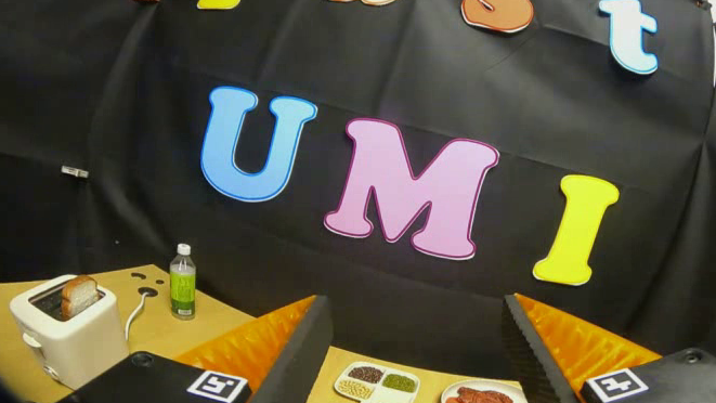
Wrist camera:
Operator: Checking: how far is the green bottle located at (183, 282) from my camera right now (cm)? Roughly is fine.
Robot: 72
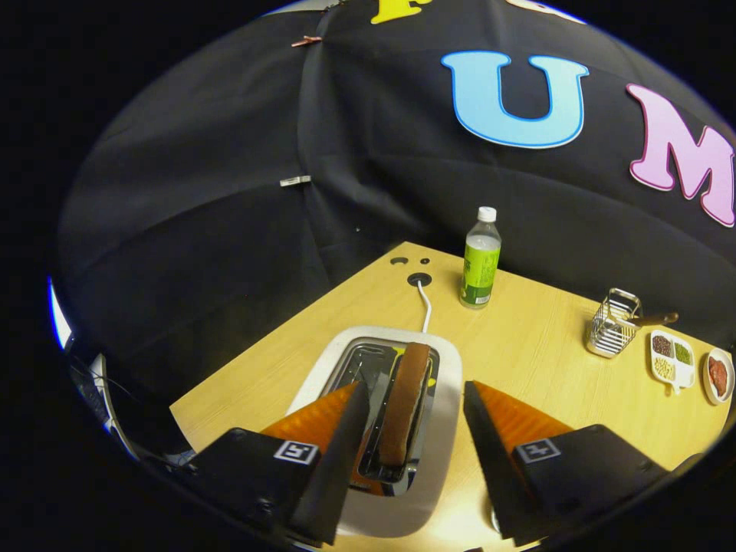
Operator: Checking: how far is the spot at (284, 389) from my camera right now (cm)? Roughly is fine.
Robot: 33
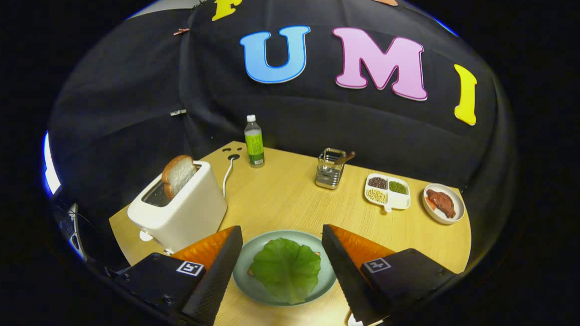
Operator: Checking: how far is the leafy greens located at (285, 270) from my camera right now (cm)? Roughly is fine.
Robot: 21
